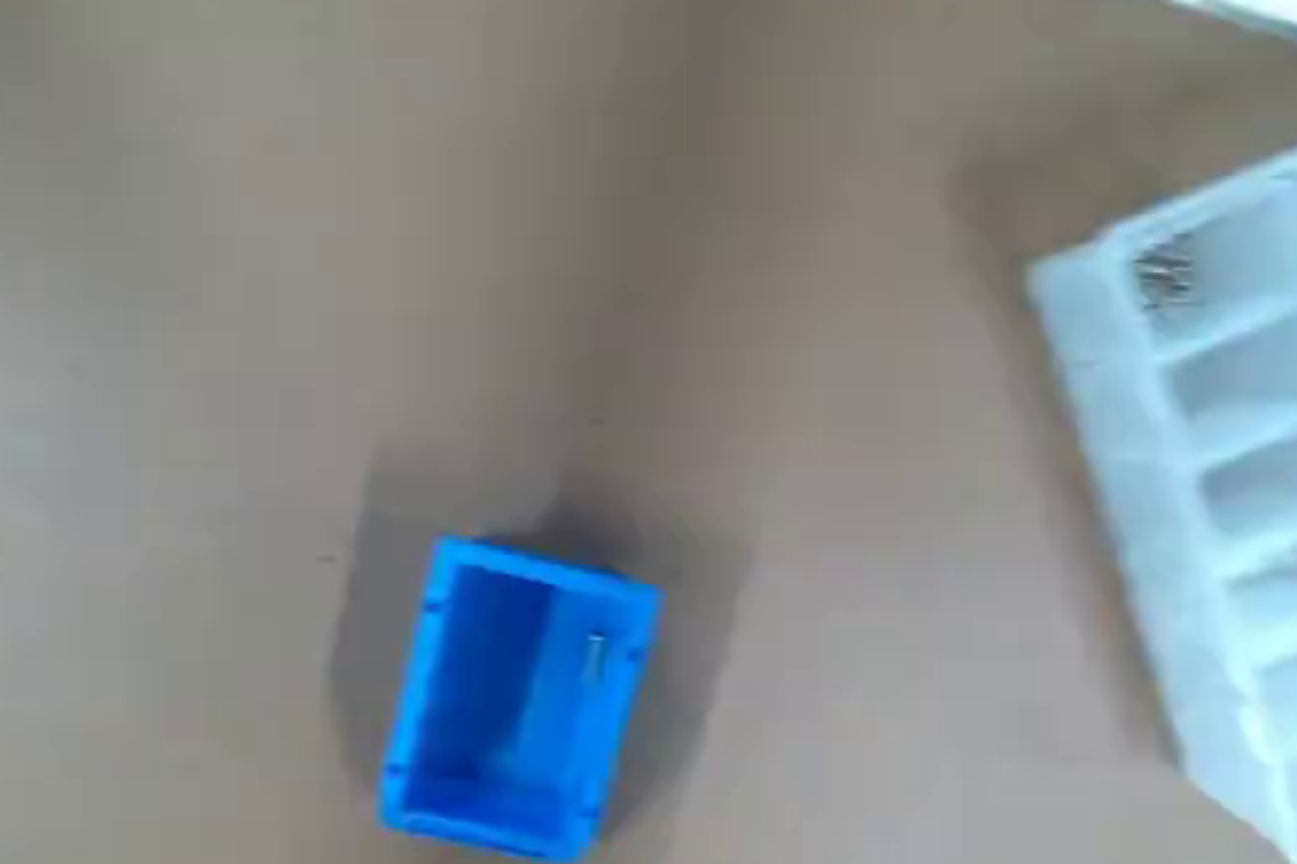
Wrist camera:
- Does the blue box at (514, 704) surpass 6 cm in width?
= yes
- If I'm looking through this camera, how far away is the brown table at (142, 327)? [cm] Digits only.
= 51.3
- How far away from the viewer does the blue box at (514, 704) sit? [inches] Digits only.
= 21.8
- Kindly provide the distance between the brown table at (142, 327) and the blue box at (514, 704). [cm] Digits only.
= 29.5
